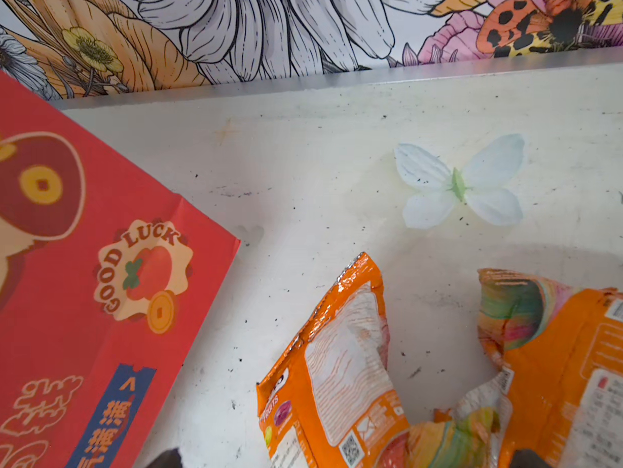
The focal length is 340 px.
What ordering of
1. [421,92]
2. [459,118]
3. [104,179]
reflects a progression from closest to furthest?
[104,179]
[459,118]
[421,92]

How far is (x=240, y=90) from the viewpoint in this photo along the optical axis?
0.429 m

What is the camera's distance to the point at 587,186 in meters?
0.234

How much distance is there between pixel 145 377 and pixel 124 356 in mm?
21

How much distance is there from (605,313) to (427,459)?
3.90 inches

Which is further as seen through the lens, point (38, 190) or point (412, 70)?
point (412, 70)

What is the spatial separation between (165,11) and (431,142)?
314 mm

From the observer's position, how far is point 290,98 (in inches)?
15.19

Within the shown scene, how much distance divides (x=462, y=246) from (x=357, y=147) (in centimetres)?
13.2

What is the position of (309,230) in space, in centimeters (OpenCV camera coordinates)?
(0.0, -0.1, 29.8)

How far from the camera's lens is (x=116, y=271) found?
0.189 m

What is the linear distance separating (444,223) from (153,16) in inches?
14.87

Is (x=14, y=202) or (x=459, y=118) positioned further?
(x=459, y=118)

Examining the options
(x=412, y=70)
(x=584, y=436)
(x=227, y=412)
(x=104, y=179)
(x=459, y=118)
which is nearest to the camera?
(x=584, y=436)

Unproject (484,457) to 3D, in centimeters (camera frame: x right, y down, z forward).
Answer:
(7.4, 8.8, 12.8)

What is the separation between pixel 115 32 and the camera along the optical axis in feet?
1.475

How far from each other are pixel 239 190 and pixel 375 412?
9.99 inches

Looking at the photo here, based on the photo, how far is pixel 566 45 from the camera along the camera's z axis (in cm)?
31.6

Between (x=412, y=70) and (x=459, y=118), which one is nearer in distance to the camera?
(x=459, y=118)

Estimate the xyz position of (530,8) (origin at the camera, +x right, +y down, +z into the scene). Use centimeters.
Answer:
(19.4, -18.2, 30.2)

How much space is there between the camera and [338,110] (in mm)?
353

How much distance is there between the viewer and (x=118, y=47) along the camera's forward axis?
1.537 ft

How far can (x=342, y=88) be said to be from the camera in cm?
36.7
